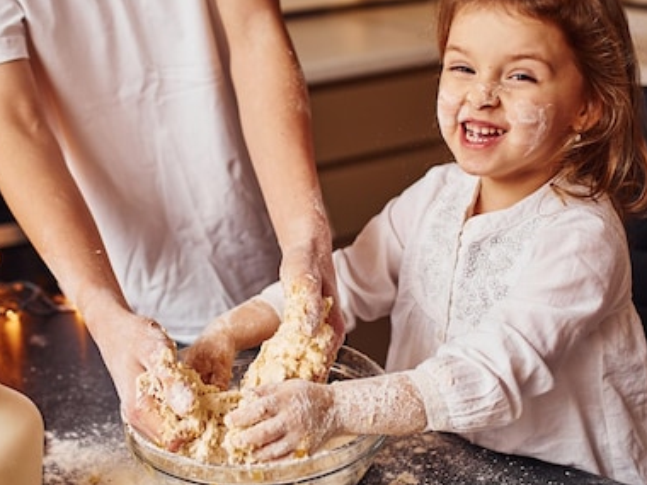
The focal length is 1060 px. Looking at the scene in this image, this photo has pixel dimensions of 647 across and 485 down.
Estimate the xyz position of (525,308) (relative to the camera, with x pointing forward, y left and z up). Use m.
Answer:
(1.11, -0.21, -0.07)

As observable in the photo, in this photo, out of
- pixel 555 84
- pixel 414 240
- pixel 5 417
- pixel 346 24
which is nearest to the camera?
pixel 5 417

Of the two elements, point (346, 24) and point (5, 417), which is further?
point (346, 24)

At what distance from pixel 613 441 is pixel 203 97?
721mm

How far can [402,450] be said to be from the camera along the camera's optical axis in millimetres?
1096

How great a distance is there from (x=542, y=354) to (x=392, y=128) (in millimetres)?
1597

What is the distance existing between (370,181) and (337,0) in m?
0.71

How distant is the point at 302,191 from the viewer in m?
1.27

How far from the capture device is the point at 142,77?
4.88ft

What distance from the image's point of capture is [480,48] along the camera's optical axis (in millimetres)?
1141

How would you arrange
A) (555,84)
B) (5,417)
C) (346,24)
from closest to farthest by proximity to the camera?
(5,417) → (555,84) → (346,24)

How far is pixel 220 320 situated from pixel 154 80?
1.47 ft

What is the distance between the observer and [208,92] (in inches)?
59.2

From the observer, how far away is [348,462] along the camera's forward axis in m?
0.96

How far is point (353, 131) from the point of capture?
2.62 meters

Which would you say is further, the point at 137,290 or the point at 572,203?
the point at 137,290

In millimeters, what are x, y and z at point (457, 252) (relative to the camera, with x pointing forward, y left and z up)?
(1273, -160, -12)

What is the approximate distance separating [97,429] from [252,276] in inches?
18.4

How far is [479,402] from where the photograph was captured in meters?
1.03

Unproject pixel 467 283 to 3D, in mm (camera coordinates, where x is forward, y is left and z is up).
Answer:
(1258, -170, -48)

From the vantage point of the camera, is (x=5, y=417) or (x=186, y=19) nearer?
(x=5, y=417)

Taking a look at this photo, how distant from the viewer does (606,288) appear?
1.14 metres

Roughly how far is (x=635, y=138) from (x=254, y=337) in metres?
0.49
